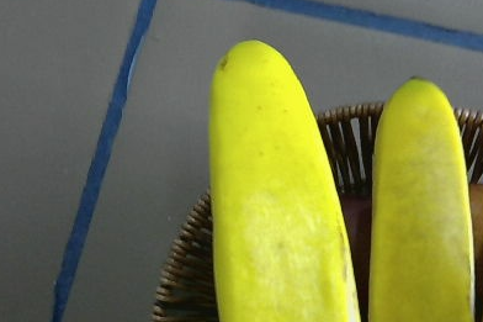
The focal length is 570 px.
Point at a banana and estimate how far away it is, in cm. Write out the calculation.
Position in the image: (282, 263)
Endpoints: (213, 262), (347, 244)
Size in the image = √((347 - 213)² + (262 - 244)²) = 135 px
Actual size ≈ 3.4 cm
Depth = focal length · actual size / size in the image = 570 · 3.4 / 135 = 14.4 cm
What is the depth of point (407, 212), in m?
0.218
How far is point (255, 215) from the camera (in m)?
0.141
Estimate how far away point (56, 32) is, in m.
0.351
